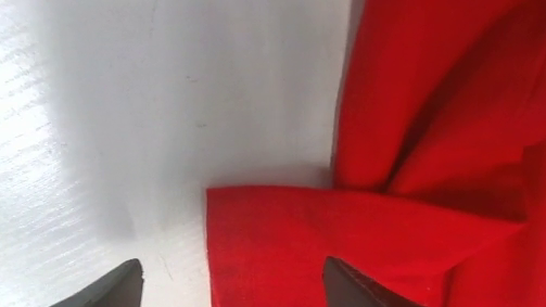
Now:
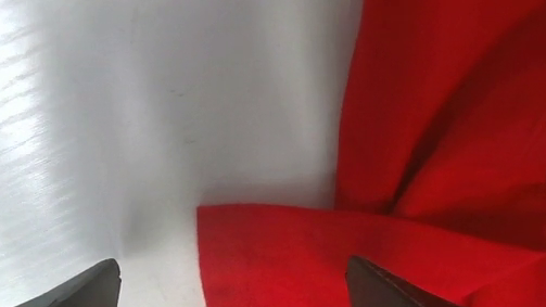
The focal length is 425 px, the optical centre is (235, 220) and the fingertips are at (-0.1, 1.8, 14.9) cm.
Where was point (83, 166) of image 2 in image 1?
[97, 150]
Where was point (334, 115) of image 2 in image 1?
[335, 101]
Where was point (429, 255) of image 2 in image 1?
[419, 229]
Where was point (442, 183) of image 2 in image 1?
[431, 163]
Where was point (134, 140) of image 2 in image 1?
[149, 124]
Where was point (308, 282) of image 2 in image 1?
[309, 258]
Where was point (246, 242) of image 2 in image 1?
[252, 222]
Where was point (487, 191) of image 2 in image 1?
[470, 170]
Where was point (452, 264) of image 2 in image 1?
[440, 237]
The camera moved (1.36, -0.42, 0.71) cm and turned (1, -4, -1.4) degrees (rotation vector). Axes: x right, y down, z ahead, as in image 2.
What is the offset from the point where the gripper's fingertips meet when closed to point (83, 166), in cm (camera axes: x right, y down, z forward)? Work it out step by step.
Match in image 1: (97, 150)
Lens distortion: small
With the camera's turn undone = (97, 150) rotated by (-1, 4, 1.4) degrees = (131, 156)
Parallax in x = 131 − 83 = 48 px
Pixels from centre = 131 − 235 = -104 px
Depth = (focal length × move right − pixels from centre × move ahead) ÷ parallax = (425 × 1.36 − (-104) × 0.71) ÷ 48 = (578 − (-73.84)) ÷ 48 = 651.84 ÷ 48 = 13.6 cm
Right of the camera = (x − centre x) × depth ÷ focal length = (83 − 235) × 13.6 ÷ 425 = -4.9 cm
Down from the camera = (y − centre y) × depth ÷ focal length = (166 − 220) × 13.6 ÷ 425 = -1.7 cm
Offset = (right, down, depth) − fingertips = (-4.9, -1.7, 13.6) − (-0.1, 1.8, 14.9) = (-4.8, -3.5, -1.3) cm
If I closed now, would that point be between the fingertips? no
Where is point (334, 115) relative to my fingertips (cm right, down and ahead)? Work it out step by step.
Match in image 1: (335, 101)
Lens distortion: small
With the camera's turn undone = (335, 101) rotated by (-1, 4, 1.4) degrees = (369, 110)
Parallax in x = 369 − 334 = 35 px
Pixels from centre = 369 − 235 = 134 px
Depth = (focal length × move right − pixels from centre × move ahead) ÷ parallax = (425 × 1.36 − 134 × 0.71) ÷ 35 = (578 − 95.14) ÷ 35 = 482.86 ÷ 35 = 13.8 cm
Right of the camera = (x − centre x) × depth ÷ focal length = (334 − 235) × 13.8 ÷ 425 = 3.2 cm
Down from the camera = (y − centre y) × depth ÷ focal length = (115 − 220) × 13.8 ÷ 425 = -3.4 cm
Offset = (right, down, depth) − fingertips = (3.2, -3.4, 13.8) − (-0.1, 1.8, 14.9) = (3.3, -5.2, -1.1) cm
If I closed now, would that point be between the fingertips? no
